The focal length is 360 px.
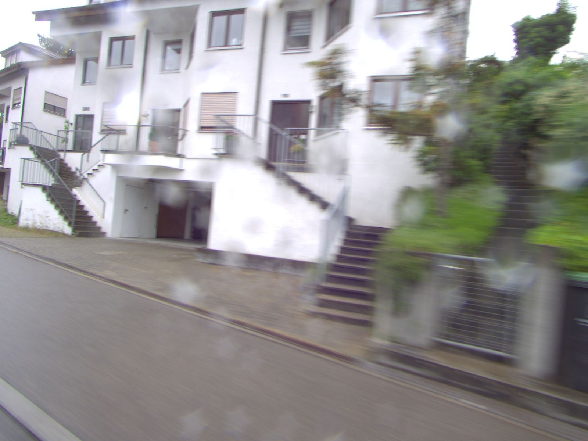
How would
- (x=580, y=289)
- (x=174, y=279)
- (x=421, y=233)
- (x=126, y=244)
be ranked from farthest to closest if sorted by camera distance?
(x=126, y=244), (x=174, y=279), (x=421, y=233), (x=580, y=289)

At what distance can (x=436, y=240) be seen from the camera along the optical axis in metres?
4.54

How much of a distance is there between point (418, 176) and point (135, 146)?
11913 millimetres

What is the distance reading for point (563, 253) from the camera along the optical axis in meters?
3.34

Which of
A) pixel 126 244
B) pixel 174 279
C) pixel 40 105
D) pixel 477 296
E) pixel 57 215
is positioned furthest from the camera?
pixel 40 105

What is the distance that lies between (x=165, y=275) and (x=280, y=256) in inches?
109

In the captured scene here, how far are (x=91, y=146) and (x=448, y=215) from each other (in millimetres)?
15537

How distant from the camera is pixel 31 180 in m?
15.7

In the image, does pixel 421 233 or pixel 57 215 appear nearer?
pixel 421 233

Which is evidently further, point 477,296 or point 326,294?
point 326,294

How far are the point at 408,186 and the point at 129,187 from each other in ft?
35.3

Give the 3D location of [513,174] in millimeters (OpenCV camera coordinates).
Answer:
(5375, -1081, 8830)

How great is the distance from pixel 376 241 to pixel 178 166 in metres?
8.03

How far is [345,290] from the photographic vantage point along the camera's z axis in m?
6.03

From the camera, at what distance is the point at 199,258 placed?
352 inches

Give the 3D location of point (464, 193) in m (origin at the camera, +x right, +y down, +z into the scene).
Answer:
(3.39, -0.52, 7.18)

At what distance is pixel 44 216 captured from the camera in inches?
525

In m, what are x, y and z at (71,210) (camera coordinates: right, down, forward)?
(-8.31, -0.37, 13.65)

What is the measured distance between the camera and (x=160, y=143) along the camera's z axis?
533 inches

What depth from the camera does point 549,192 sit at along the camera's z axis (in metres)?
6.75

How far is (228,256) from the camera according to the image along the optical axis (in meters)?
8.70

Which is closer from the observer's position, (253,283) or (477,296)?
(477,296)

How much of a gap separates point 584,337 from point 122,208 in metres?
14.4
